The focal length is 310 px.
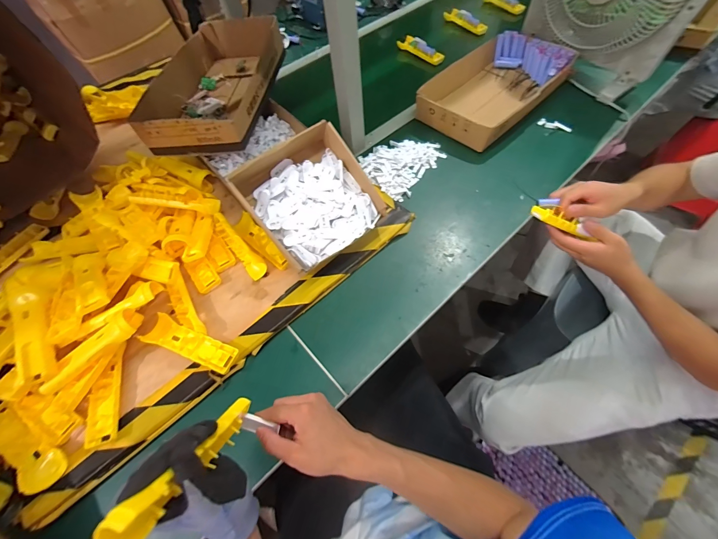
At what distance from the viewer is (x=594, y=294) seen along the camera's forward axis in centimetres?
78.8

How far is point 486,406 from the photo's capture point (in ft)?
2.286

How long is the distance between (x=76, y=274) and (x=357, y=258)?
1.625 ft

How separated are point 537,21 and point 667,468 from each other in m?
1.477

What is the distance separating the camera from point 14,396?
1.490 ft

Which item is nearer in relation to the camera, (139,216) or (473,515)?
(473,515)

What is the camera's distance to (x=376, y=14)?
1120mm

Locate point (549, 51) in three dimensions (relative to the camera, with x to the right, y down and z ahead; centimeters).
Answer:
(49.9, -57.3, 80.6)

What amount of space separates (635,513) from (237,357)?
134.0 cm

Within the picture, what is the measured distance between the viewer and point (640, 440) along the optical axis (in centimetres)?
105.4

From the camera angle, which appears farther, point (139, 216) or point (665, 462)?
point (665, 462)

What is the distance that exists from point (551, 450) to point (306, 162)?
1176 millimetres

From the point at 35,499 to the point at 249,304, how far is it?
1.251 feet

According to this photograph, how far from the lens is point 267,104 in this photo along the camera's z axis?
2.437 ft

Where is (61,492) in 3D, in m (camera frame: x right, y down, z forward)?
(-0.421, 0.315, 0.434)

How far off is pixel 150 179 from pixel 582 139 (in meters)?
1.008

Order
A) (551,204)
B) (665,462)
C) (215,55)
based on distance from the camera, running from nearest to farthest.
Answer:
(551,204)
(215,55)
(665,462)

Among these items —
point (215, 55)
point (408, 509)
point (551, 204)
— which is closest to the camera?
point (408, 509)

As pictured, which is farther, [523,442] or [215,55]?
[215,55]

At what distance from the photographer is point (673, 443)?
1.046 metres

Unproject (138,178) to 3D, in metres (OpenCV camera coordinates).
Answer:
(-0.457, -0.189, 0.636)

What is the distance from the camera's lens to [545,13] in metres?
0.800

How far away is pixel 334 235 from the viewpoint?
568mm
